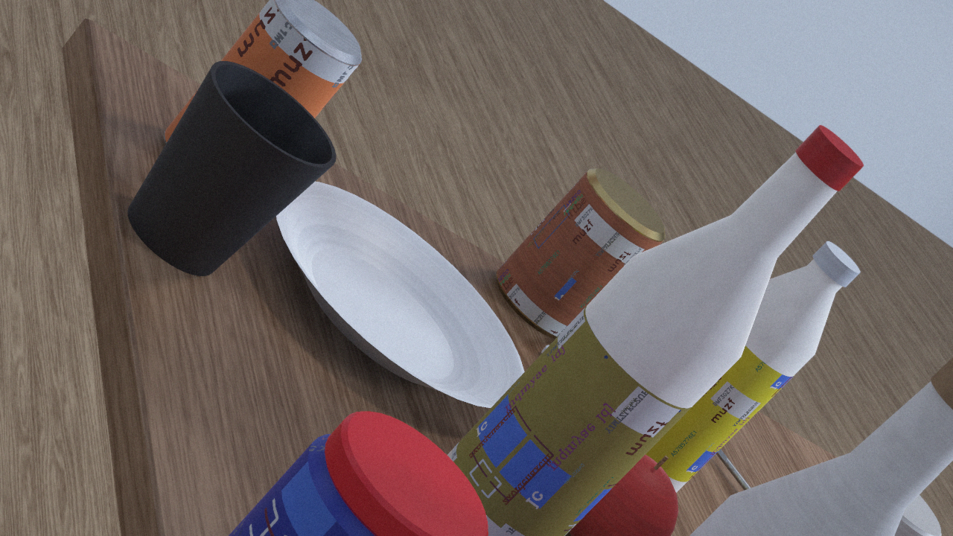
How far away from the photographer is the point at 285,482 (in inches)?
31.74

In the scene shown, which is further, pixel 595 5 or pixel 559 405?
pixel 595 5

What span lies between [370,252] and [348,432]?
0.474m

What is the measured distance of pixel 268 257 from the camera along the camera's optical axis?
116.8 centimetres

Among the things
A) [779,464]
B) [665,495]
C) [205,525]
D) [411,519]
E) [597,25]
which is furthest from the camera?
[597,25]

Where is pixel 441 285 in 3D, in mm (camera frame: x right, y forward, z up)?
(-23, 1284, -12)

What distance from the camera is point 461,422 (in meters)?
1.178

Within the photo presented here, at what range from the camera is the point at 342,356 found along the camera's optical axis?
113.4 cm

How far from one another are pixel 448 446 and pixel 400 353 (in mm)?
74

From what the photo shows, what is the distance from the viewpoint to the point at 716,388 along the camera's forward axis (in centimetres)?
127.6

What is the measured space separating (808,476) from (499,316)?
0.571 m

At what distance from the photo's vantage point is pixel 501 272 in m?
1.400

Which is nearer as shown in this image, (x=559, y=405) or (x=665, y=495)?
(x=559, y=405)

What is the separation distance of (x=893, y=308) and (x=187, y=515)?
16.297 feet

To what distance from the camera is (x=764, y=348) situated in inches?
49.70

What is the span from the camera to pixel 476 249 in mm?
1433

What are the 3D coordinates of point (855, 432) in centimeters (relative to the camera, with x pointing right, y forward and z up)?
(86.5, 440.1, -37.7)
